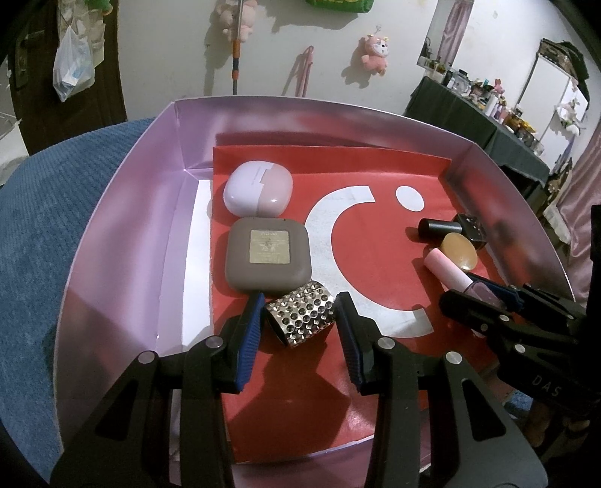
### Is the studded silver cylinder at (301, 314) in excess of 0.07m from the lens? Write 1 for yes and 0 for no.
1

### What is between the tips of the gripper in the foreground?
A silver cylinder covered in studs is between the gripper's tips.

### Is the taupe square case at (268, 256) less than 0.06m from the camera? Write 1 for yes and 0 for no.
0

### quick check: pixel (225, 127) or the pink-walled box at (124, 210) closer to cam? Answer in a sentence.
The nearer to the camera, of pixel (225, 127) and the pink-walled box at (124, 210), is the pink-walled box at (124, 210).

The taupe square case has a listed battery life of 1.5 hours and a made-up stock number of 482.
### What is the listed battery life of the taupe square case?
The listed battery life of the taupe square case is 1.5 hours.

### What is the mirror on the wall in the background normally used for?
A mirror is normally used for looking at one's reflection.

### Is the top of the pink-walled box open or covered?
The top of the box is open.

